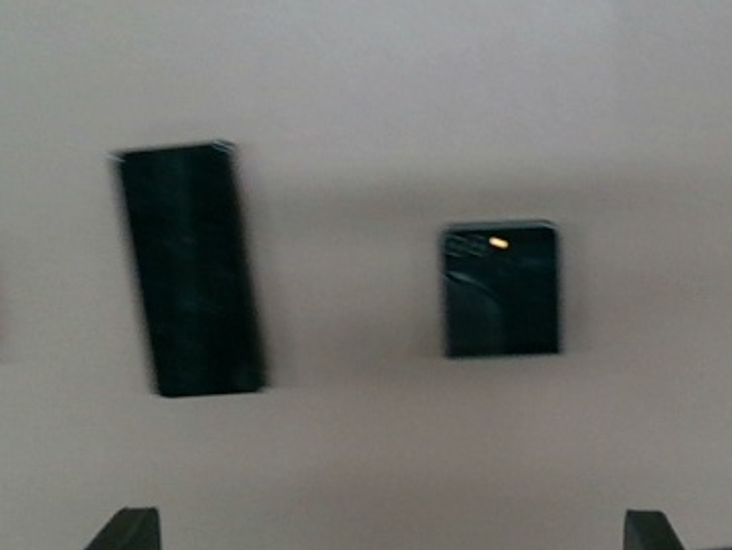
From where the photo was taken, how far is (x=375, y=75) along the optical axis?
1.478ft

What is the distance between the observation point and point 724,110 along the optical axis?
432 millimetres

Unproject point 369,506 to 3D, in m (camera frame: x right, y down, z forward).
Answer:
(0.003, 0.155, 0.538)

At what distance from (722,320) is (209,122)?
0.336m

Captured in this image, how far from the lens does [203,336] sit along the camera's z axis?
1.661ft

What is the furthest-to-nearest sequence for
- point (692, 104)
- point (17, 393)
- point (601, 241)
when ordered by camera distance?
1. point (17, 393)
2. point (601, 241)
3. point (692, 104)

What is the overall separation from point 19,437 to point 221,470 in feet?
0.448

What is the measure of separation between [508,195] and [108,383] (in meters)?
0.287

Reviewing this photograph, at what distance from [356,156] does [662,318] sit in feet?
0.699

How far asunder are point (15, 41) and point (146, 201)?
0.118 metres

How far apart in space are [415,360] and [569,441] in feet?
0.375

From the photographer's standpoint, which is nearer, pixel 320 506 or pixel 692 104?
pixel 692 104

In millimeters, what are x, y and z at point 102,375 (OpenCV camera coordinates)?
(-170, 64, 531)

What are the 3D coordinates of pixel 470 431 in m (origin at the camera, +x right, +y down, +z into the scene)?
(0.068, 0.102, 0.513)

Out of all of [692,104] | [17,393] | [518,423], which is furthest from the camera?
[17,393]

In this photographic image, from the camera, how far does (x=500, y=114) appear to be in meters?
0.449

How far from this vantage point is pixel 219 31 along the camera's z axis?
0.453 metres

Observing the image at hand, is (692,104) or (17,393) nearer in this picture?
(692,104)

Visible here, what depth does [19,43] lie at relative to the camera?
0.469m

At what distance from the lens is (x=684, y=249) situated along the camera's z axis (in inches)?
18.10

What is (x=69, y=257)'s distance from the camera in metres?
0.508

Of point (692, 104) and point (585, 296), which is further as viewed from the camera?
point (585, 296)

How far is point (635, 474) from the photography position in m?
0.508
